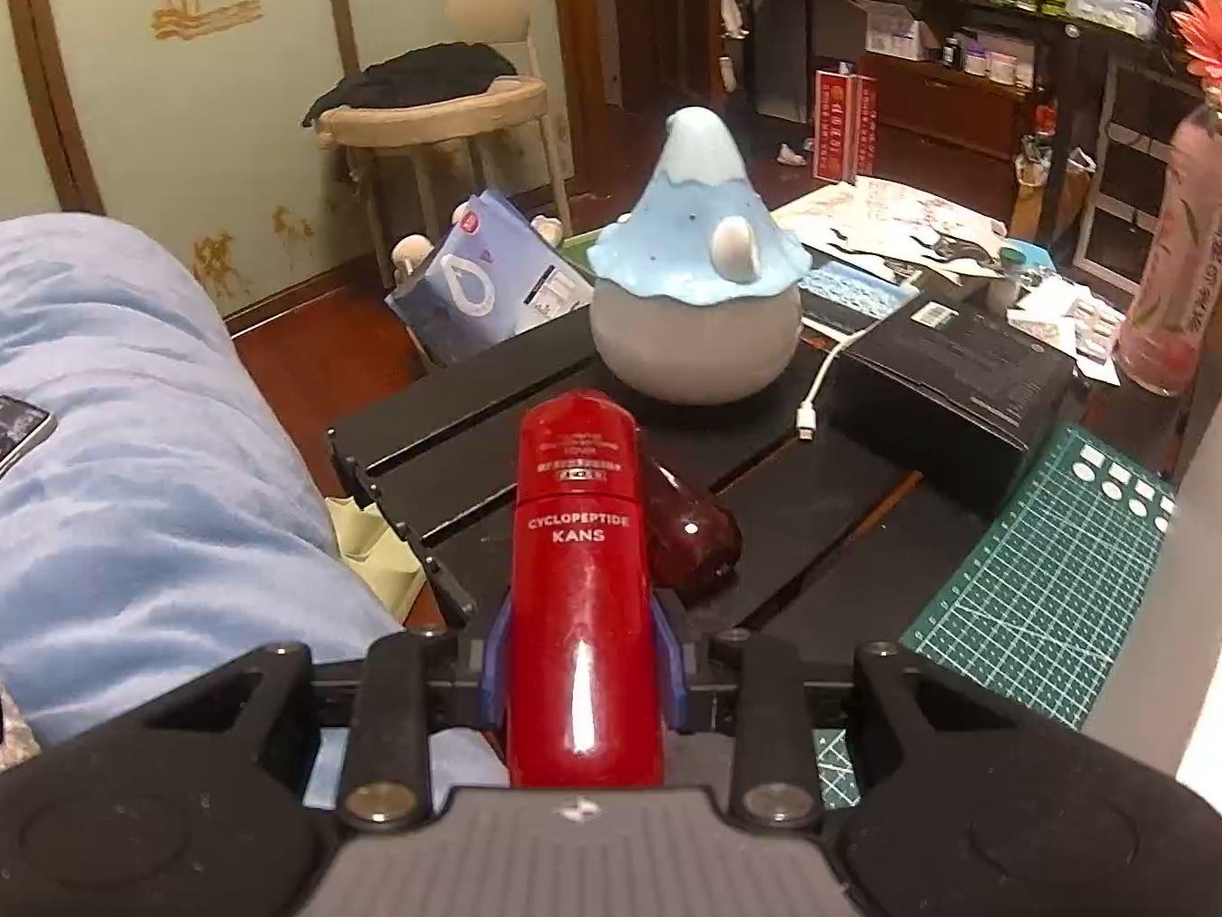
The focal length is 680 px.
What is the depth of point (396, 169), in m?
1.46
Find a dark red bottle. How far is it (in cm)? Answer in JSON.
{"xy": [584, 717], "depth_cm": 11.5}
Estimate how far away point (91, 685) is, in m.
0.19
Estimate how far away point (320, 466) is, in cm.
110.8
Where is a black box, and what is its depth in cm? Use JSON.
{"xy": [941, 389], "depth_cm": 26.8}
